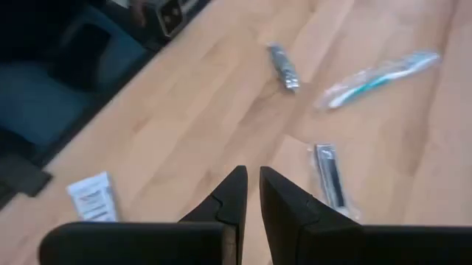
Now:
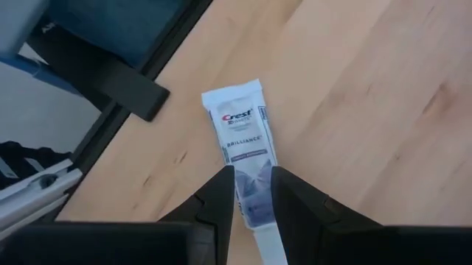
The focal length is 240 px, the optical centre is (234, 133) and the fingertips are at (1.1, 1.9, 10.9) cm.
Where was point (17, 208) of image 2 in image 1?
out of view
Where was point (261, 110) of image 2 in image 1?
[106, 189]
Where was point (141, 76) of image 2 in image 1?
[32, 166]
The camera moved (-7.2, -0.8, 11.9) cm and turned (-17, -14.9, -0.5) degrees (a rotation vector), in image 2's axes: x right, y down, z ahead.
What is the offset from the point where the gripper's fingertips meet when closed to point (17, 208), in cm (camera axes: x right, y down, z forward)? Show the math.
In image 1: out of view, so can't triangulate
Depth by eye ≈ 14.7 cm
Right of the camera = (x - centre x) · depth / focal length = (17 - 234) · 14.7 / 240 = -13.3 cm
Down from the camera = (y - centre y) · depth / focal length = (208 - 133) · 14.7 / 240 = 4.6 cm
Offset = (right, down, depth) - fingertips = (-13.3, 4.6, 14.7) - (1.1, 1.9, 10.9) = (-14.4, 2.7, 3.8) cm
Between the fingers? no
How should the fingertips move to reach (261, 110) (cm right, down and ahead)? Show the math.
In image 1: (106, 189)
Lens distortion: small
Without the rotation = (106, 189) rotated by (17, 14.9, 0.5) degrees = (180, 114)
Parallax in x = 180 - 261 = -81 px
Pixels from centre = 180 - 234 = -54 px
Depth = (focal length · move right - pixels from centre · move ahead) / parallax = (240 · (-7.2) - (-54) · 11.9) / (-81) = (-1728 - (-642.6)) / (-81) = -1085.4 / (-81) = 13.4 cm
Right of the camera = (x - centre x) · depth / focal length = (261 - 234) · 13.4 / 240 = 1.5 cm
Down from the camera = (y - centre y) · depth / focal length = (110 - 133) · 13.4 / 240 = -1.3 cm
Offset = (right, down, depth) - fingertips = (1.5, -1.3, 13.4) - (1.1, 1.9, 10.9) = (0.4, -3.2, 2.5) cm
Between the fingers? no
